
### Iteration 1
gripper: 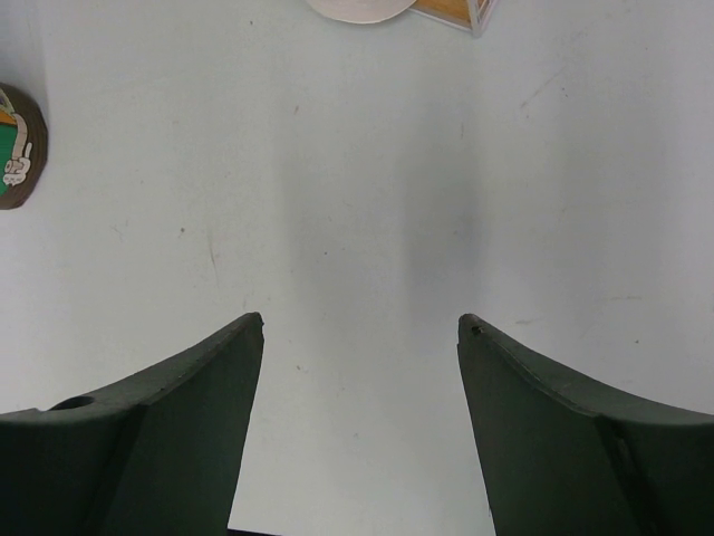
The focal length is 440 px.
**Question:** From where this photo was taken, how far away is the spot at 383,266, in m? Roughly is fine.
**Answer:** Maybe 0.30 m.

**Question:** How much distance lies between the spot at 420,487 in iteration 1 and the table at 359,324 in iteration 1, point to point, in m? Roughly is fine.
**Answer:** About 0.12 m apart.

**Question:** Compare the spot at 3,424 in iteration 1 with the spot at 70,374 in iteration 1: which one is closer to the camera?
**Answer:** That's the spot at 3,424 in iteration 1.


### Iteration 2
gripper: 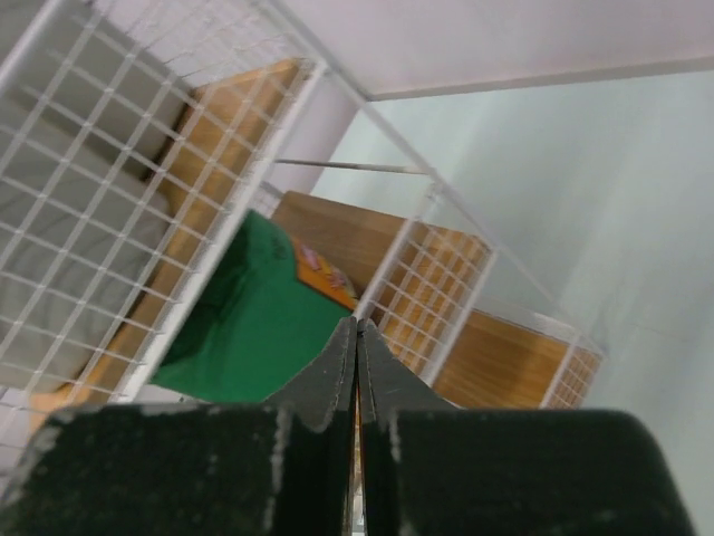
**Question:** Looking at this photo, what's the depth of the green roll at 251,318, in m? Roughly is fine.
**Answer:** The camera is 0.23 m from the green roll at 251,318.

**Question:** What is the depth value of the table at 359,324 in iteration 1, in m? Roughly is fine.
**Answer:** Around 0.31 m.


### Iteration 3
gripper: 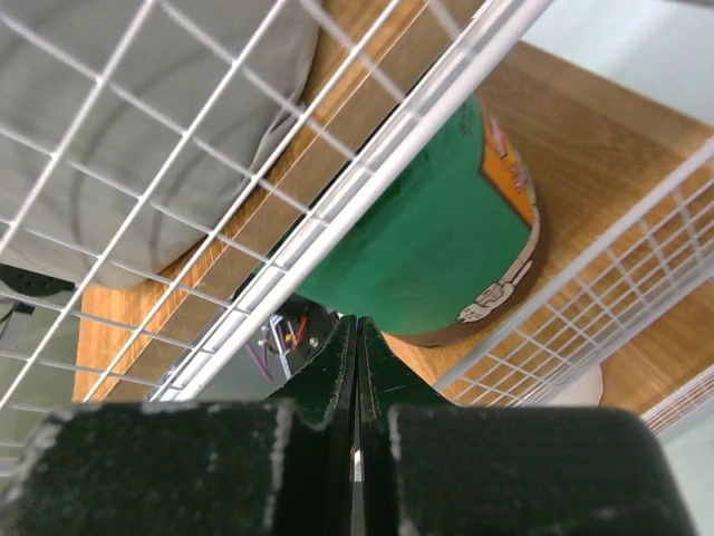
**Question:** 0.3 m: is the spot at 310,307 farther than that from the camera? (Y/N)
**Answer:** Y

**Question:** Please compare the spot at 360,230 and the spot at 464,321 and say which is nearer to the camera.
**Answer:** Going with the spot at 360,230.

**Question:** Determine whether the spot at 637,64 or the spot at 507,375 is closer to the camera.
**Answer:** The spot at 507,375, by the look of it.

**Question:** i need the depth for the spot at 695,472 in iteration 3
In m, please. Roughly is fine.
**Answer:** Looks like 0.33 m.

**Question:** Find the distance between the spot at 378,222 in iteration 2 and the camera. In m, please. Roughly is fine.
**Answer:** The camera is 0.36 m from the spot at 378,222 in iteration 2.


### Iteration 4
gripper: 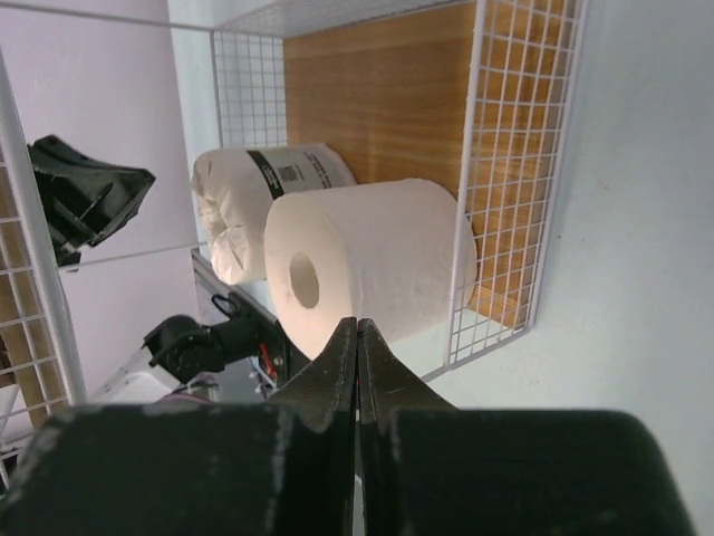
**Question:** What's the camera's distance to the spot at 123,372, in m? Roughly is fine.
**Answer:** About 0.58 m from the camera.


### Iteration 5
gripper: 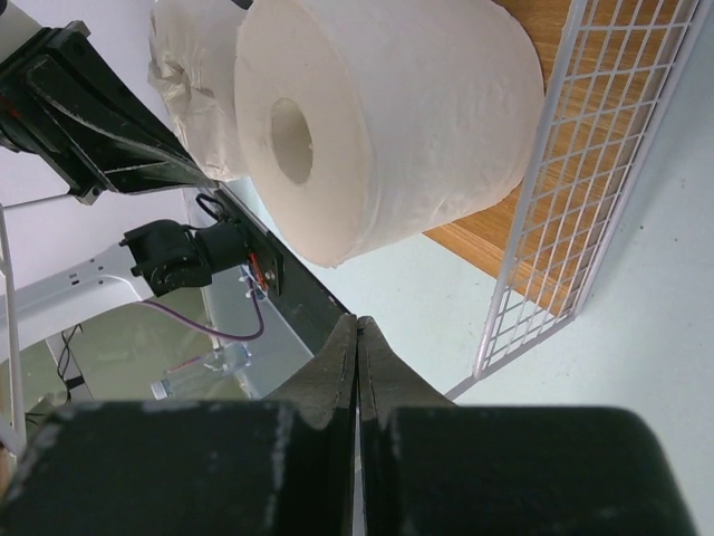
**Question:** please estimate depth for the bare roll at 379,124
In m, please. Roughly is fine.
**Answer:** About 0.15 m from the camera.

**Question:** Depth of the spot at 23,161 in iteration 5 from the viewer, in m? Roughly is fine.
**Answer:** Its depth is about 0.68 m.

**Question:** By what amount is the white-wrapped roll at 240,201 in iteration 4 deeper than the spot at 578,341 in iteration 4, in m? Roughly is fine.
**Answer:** Just about 0.07 m.

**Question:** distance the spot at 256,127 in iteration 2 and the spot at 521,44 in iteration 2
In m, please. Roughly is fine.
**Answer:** Estimated: 0.60 m.

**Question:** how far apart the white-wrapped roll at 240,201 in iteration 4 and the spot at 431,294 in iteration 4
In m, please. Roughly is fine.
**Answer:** Roughly 0.16 m.

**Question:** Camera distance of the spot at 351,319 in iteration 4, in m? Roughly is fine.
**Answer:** It's about 0.13 m away.

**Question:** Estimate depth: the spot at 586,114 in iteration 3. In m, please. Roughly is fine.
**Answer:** It's 0.23 m away.

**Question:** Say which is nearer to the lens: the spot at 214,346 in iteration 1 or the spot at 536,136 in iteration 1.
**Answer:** The spot at 214,346 in iteration 1.

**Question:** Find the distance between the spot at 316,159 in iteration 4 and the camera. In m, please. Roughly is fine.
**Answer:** Its depth is about 0.37 m.

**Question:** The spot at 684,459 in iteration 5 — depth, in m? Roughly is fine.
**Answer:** Looks like 0.21 m.

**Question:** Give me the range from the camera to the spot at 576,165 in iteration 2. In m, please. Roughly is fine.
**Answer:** Somewhere near 0.55 m.

